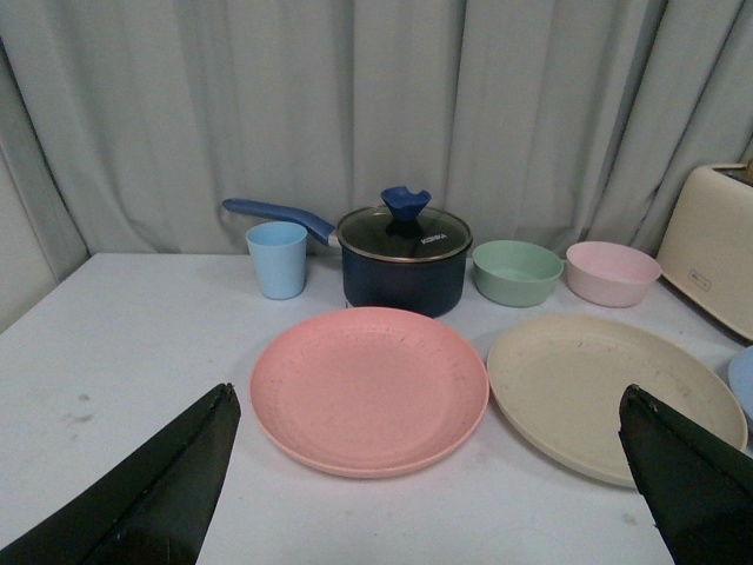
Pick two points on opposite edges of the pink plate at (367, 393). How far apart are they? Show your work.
Real span ≈ 21.8 cm
Opposite edges: (251, 392), (488, 392)
Span in the image = 488 − 251 = 237 px
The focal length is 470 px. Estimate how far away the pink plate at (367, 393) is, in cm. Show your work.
Depth = focal length × real span ÷ span in the image = 470 × 21.8 ÷ 237 = 43.2 cm
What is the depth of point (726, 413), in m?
0.42
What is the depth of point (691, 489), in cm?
8.0
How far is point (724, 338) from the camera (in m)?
0.56
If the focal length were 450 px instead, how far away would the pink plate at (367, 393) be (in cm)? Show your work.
Depth = focal length × real span ÷ span in the image = 450 × 21.8 ÷ 237 = 41.4 cm
